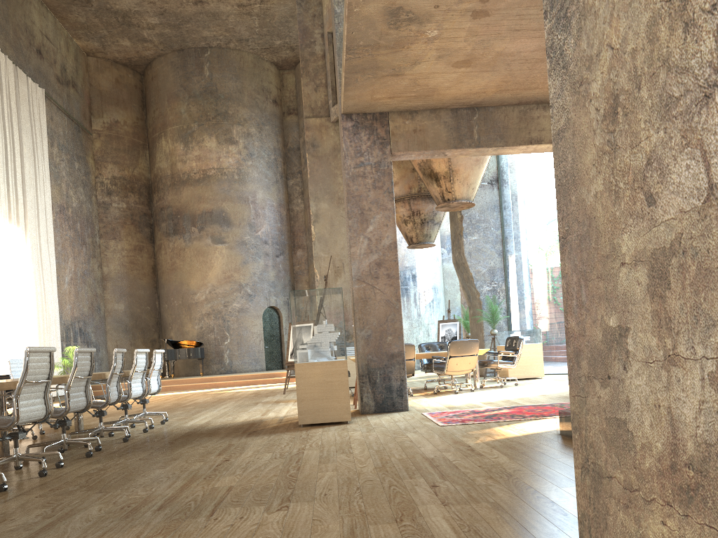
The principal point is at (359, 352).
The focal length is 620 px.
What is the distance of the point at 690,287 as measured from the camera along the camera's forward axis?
85cm

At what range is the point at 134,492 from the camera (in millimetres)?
3993

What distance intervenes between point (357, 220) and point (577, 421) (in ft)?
22.5

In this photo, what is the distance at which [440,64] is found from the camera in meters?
6.66

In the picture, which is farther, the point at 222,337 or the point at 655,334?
the point at 222,337

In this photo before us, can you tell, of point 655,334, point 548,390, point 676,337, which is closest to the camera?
point 676,337

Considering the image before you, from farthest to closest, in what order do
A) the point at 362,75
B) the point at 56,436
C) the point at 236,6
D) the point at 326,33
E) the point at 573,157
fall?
1. the point at 236,6
2. the point at 326,33
3. the point at 56,436
4. the point at 362,75
5. the point at 573,157

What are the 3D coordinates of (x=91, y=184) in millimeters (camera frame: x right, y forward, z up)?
(-8994, 20719, 5643)

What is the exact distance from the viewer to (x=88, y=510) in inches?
140

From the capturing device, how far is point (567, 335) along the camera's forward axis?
1302 mm

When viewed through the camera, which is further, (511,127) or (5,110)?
(5,110)

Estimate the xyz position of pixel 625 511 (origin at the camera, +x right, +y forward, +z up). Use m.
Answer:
(0.47, 1.09, -0.28)

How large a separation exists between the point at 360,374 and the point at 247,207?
15045 millimetres

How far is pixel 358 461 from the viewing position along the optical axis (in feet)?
14.9

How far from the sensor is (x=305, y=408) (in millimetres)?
6929

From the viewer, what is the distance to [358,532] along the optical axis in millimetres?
2761

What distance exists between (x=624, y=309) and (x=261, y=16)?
21.5 metres

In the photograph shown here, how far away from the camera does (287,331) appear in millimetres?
22367

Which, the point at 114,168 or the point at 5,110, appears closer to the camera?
the point at 5,110

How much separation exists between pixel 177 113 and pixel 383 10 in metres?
17.8

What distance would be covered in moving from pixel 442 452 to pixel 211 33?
786 inches

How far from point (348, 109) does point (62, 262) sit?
13.4 meters

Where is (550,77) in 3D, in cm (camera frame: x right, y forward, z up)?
(40, 130, 58)
